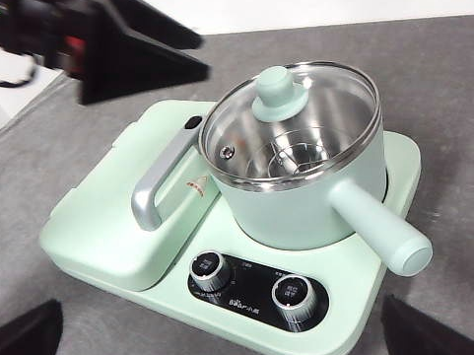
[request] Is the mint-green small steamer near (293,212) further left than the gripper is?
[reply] No.
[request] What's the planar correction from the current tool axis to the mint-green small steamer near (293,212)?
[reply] 0.057m right; 0.063m down.
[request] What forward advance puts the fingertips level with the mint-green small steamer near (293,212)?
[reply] 0.229m.
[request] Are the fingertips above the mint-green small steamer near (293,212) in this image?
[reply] No.
